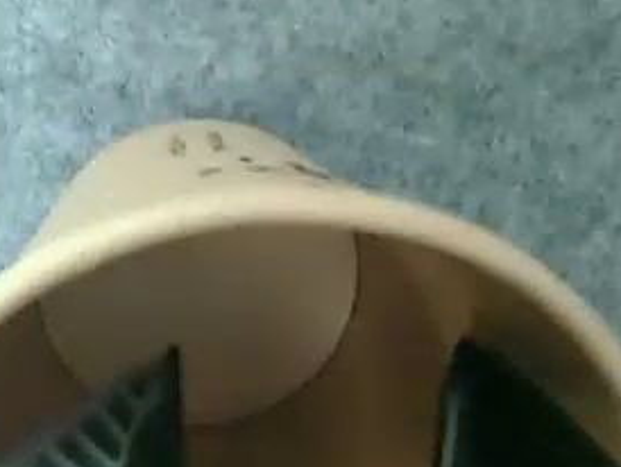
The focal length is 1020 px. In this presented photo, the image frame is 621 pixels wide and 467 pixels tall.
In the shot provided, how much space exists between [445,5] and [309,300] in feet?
0.215

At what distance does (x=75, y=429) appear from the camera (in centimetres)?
11.0

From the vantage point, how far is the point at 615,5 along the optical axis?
0.208 m

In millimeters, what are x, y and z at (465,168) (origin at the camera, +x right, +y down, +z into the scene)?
(32, -13, 211)

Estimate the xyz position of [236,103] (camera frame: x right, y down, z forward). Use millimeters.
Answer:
(-15, -26, 207)

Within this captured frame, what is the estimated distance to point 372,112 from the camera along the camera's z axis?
209 millimetres

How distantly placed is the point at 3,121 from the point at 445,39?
91 millimetres

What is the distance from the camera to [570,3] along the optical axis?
20.8 cm

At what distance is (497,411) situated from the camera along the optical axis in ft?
0.387

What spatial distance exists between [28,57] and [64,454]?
0.118 metres

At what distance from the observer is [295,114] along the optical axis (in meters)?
0.208

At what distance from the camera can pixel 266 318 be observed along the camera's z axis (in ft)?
0.674

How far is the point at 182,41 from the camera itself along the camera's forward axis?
206 mm

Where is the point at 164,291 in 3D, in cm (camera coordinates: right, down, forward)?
(-2.9, 1.1, 20.1)

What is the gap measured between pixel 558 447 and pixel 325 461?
0.272 feet

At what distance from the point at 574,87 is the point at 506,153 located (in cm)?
1.9

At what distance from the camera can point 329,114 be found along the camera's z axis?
209 millimetres
